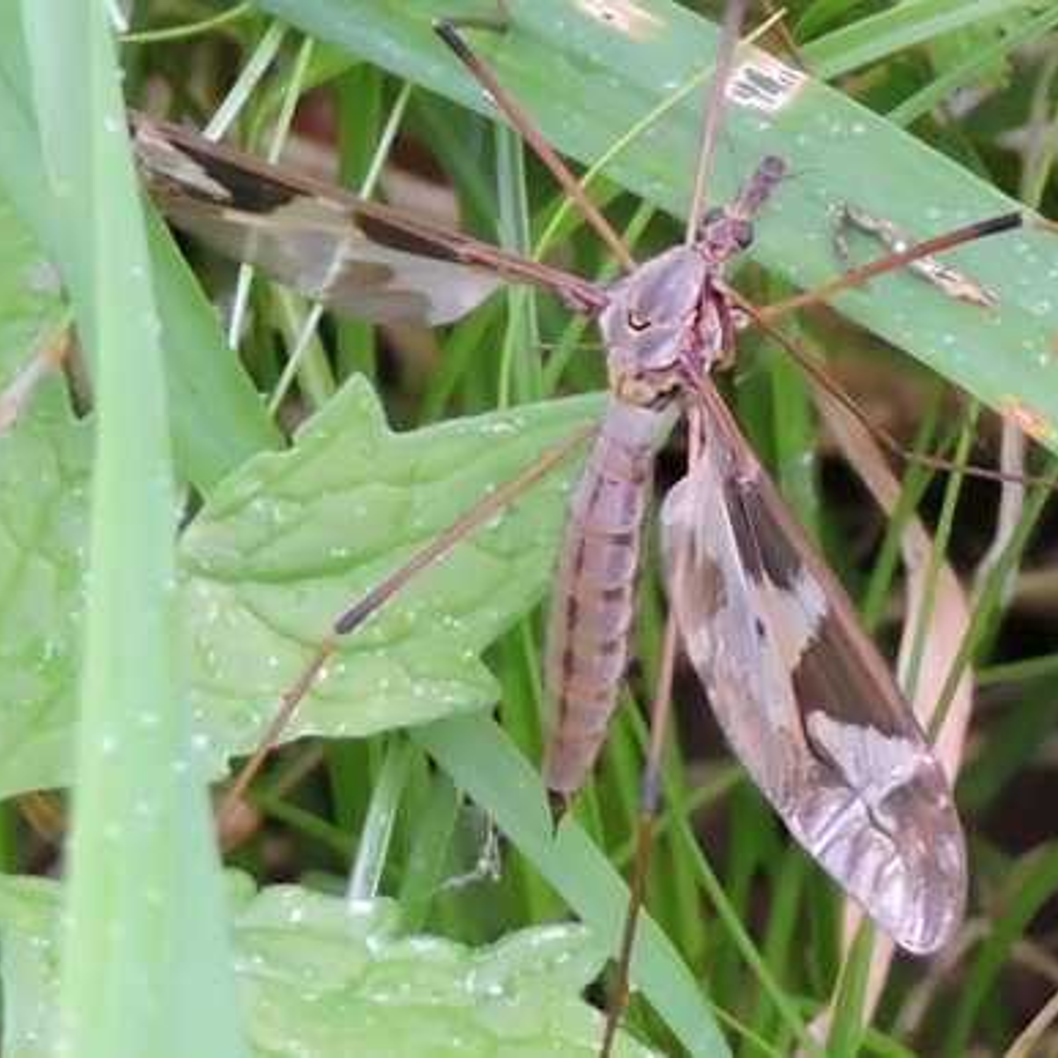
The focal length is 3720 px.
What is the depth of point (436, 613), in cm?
16.9
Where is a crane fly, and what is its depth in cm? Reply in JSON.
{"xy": [709, 520], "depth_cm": 17.8}
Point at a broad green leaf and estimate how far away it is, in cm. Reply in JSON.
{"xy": [345, 550], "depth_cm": 16.9}
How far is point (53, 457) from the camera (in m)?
0.17
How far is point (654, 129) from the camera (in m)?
0.18
